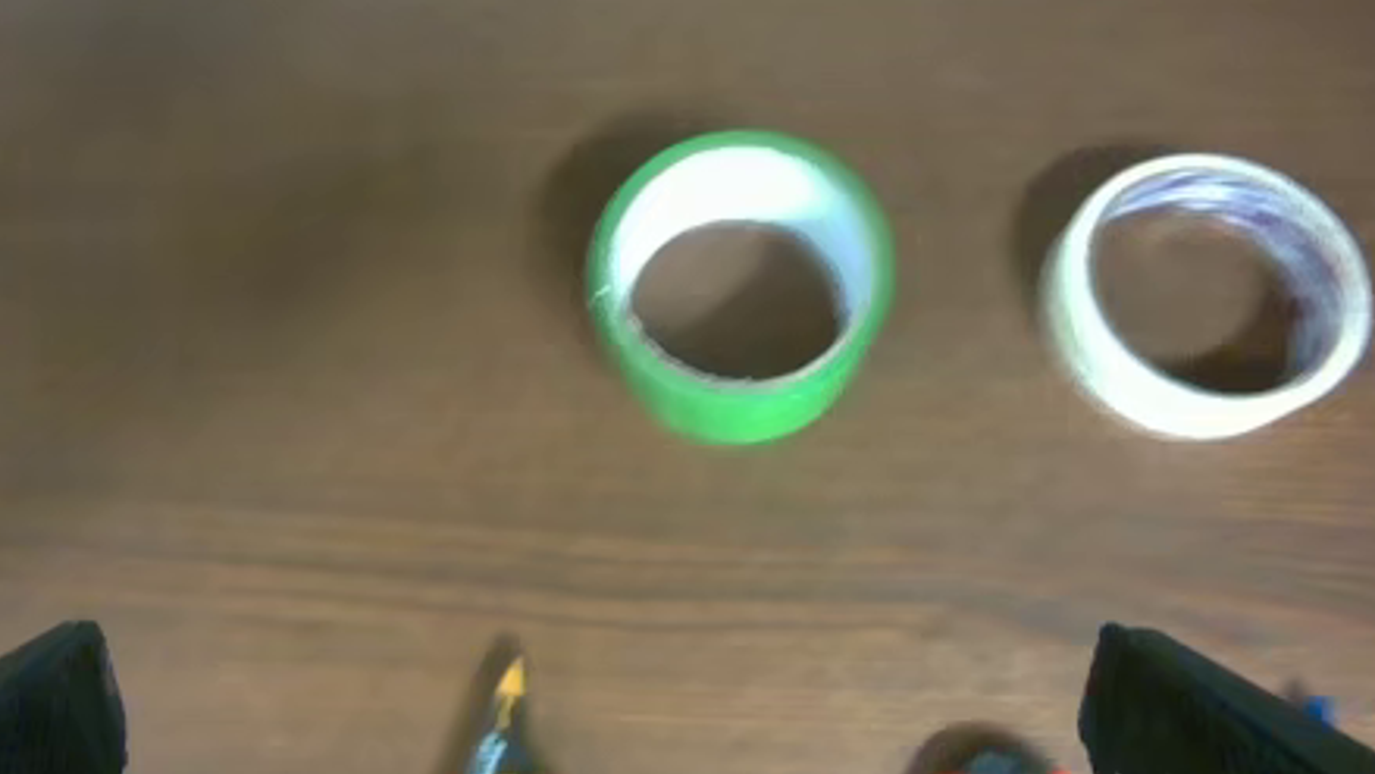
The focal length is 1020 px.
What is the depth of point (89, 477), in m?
0.354
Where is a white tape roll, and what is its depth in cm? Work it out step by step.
Pixel: (1216, 186)
Edge pixels: (1067, 362), (1341, 225)
Size in pixels = sqrt((1341 - 1067)^2 + (362 - 225)^2) = 306 px
Actual size ≈ 9.6 cm
Distance = focal length * actual size / size in pixels = 1020 * 9.6 / 306 = 32.0 cm
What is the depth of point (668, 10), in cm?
40.6
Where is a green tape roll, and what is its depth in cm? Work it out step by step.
Pixel: (740, 177)
Edge pixels: (618, 192), (854, 369)
Size in pixels = sqrt((854 - 618)^2 + (369 - 192)^2) = 295 px
Actual size ≈ 9.0 cm
Distance = focal length * actual size / size in pixels = 1020 * 9.0 / 295 = 31.1 cm
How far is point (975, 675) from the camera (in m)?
0.308
